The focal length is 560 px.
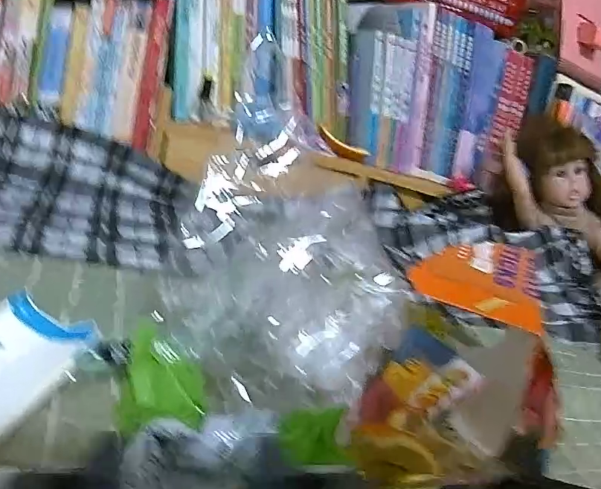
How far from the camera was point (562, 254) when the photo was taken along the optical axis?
0.656 meters

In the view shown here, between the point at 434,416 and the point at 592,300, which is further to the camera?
the point at 592,300

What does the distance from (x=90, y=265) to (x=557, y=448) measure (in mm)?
367

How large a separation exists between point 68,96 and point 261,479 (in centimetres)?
60.9

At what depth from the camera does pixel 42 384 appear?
0.237 m

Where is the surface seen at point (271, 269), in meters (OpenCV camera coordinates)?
(-0.014, 0.012, 0.259)

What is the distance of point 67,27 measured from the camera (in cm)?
57.7

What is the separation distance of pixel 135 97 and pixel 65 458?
480mm

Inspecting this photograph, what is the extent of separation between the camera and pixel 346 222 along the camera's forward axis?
273 millimetres

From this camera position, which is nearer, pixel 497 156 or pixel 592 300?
pixel 592 300

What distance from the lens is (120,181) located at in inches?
23.11

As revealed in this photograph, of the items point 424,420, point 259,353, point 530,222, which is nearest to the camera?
point 259,353

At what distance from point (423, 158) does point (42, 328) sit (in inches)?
23.33

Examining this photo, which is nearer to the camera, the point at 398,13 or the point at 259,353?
the point at 259,353

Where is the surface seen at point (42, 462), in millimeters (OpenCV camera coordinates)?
(-107, 91, 203)

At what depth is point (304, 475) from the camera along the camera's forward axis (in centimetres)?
9.9

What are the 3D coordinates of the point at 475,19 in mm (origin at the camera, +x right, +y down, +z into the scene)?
(261, -322, 726)

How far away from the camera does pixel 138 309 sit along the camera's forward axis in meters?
0.350

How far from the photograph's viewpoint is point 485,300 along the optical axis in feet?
1.017

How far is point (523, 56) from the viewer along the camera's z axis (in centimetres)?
74.3

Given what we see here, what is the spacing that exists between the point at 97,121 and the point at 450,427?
51.5cm

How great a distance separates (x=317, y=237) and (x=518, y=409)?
158 mm

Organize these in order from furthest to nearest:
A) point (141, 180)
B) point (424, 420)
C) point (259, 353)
1. point (141, 180)
2. point (424, 420)
3. point (259, 353)
